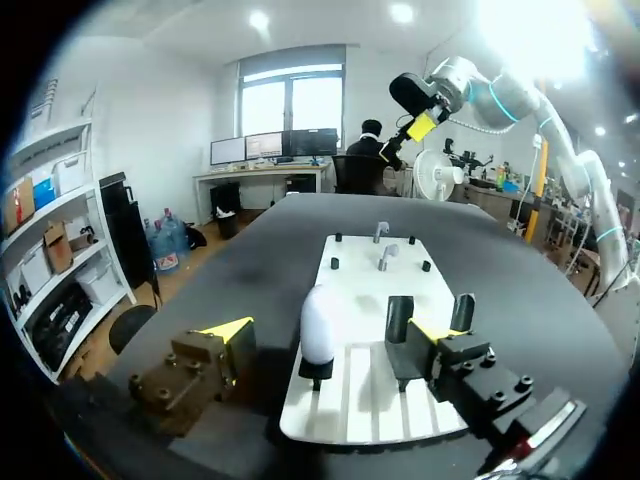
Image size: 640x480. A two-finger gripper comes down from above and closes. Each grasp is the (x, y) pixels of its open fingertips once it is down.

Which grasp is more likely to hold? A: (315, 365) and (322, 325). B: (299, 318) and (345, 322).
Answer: B

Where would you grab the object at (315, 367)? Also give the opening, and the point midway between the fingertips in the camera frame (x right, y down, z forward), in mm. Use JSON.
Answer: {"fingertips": [[287, 338], [353, 344]], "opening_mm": 44, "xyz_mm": [-6, 64, 127]}

